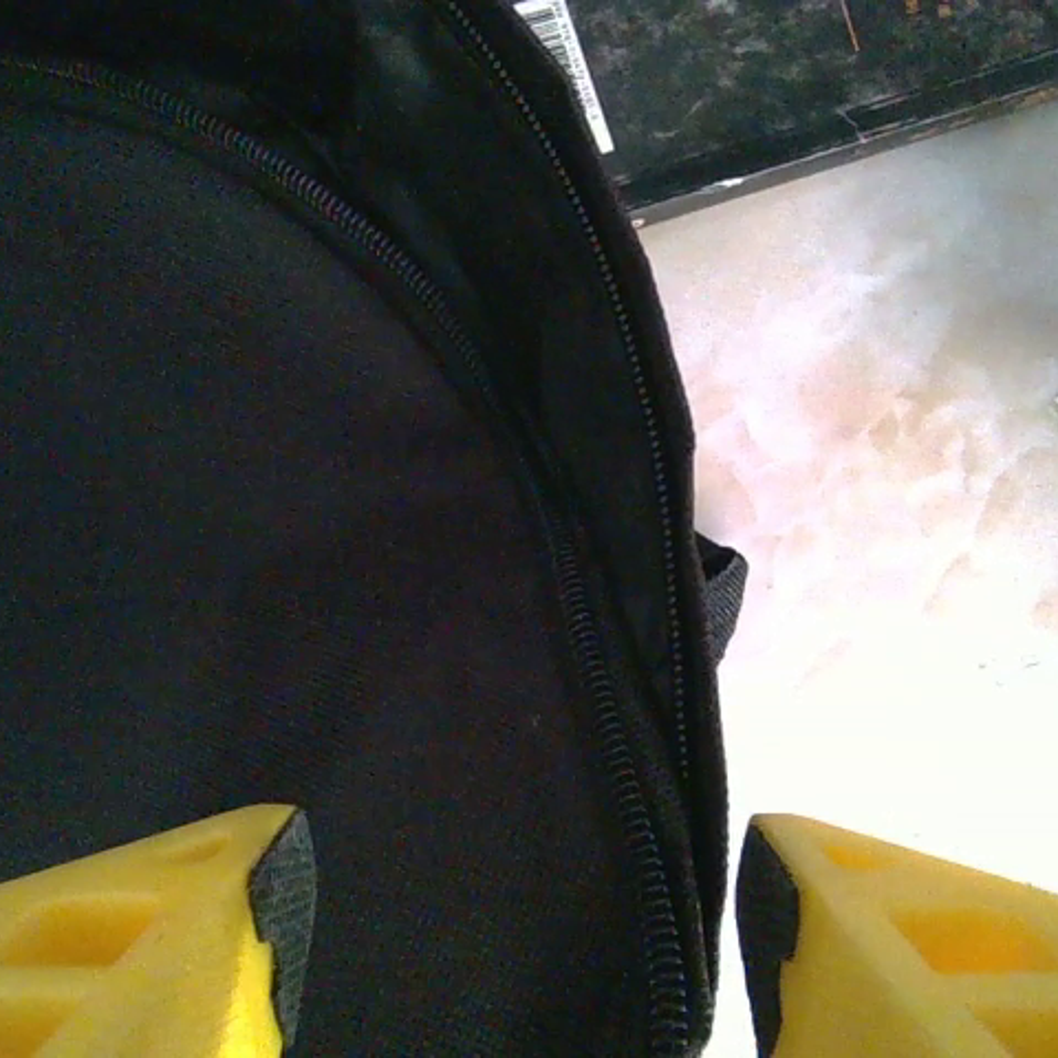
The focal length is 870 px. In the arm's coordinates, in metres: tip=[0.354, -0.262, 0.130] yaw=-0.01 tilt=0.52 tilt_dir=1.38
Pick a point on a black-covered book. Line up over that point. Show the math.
Black-covered book: at (713, 98)
Where the gripper would land: (487, 742)
Error right in the image ≈ 0.052 m
Error up in the image ≈ 0.142 m
Image right, in the arm's axes = (cos(yaw), sin(yaw)) = (cos(-0.01), sin(-0.01)) = (1.000, -0.010)
Image up, in the arm's axes = (-sin(yaw), cos(yaw)) = (0.010, 1.000)
Move = error right · image right + error up · image up = 0.052 · (1.000, -0.010) + 0.142 · (0.010, 1.000) = (0.053, 0.141) m
Goal = tip + move = (0.354, -0.262) + (0.053, 0.141) = (0.407, -0.121) m
Length of the move = √(0.053² + 0.141²) = 0.151 m
Lined up already (within 0.02 m)? 0.151 ≥ 0.02, so no
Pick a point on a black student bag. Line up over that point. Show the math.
Black student bag: at (261, 424)
Where the gripper would land: (487, 742)
Error right in the image ≈ -0.045 m
Error up in the image ≈ 0.061 m
Image right, in the arm's axes = (cos(yaw), sin(yaw)) = (cos(-0.01), sin(-0.01)) = (1.000, -0.010)
Image up, in the arm's axes = (-sin(yaw), cos(yaw)) = (0.010, 1.000)
Move = error right · image right + error up · image up = -0.045 · (1.000, -0.010) + 0.061 · (0.010, 1.000) = (-0.044, 0.061) m
Goal = tip + move = (0.354, -0.262) + (-0.044, 0.061) = (0.310, -0.201) m
Length of the move = √((-0.044)² + 0.061²) = 0.075 m
Lined up already (within 0.02 m)? 0.075 ≥ 0.02, so no
